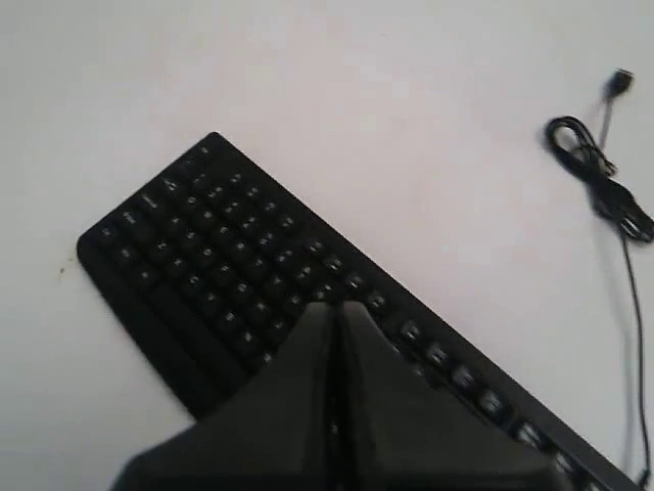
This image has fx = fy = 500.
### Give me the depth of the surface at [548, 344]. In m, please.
Approximately 0.325 m

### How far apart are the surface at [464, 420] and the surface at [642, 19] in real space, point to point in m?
Approximately 0.523 m

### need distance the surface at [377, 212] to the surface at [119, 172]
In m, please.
Approximately 0.217 m

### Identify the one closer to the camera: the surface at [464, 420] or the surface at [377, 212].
The surface at [464, 420]

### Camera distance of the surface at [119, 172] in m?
Approximately 0.420 m

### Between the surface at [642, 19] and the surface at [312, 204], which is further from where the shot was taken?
The surface at [642, 19]

